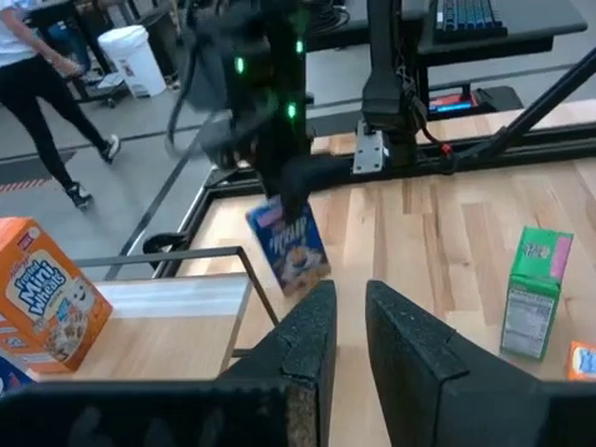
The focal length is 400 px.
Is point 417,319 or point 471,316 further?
point 471,316

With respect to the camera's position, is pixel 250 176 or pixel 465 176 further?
pixel 250 176

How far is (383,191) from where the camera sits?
676mm

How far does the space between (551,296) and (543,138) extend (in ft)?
1.374

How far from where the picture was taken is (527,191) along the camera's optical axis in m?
0.587

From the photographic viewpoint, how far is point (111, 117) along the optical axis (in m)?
3.803

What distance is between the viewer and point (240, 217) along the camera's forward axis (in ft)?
2.366

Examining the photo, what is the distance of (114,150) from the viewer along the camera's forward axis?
3158 millimetres

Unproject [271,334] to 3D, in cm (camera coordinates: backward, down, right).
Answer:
(-7.4, 2.0, -0.5)

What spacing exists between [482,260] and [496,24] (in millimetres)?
645

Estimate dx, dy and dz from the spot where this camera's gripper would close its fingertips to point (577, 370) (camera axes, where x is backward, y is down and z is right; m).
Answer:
(-0.163, 0.084, 0.183)

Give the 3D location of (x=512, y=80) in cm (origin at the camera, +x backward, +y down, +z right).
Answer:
(-251.2, -91.7, 137.1)

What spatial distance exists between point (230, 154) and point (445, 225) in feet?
1.152

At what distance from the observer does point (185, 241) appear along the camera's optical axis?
690 millimetres

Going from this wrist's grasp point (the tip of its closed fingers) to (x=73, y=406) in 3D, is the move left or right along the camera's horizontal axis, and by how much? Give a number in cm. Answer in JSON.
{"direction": "left", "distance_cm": 3.4}

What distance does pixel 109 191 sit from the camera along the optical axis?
271.5cm

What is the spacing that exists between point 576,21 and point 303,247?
83.3 cm

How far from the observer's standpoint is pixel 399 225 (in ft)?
1.985

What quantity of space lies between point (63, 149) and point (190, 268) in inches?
137.05

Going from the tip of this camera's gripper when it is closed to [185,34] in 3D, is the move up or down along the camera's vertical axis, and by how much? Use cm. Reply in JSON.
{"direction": "up", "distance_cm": 17.3}

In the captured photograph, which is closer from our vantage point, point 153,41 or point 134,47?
point 134,47

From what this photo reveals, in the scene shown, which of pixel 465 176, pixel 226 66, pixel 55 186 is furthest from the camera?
pixel 55 186

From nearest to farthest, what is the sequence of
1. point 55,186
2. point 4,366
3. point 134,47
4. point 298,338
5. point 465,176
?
point 298,338
point 4,366
point 465,176
point 55,186
point 134,47

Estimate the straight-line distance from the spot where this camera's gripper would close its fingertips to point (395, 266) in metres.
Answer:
0.454

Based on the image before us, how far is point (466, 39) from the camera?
91.4 cm

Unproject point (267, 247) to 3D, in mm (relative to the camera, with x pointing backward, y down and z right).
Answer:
(-478, 29, -35)

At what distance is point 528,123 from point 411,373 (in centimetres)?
63.7
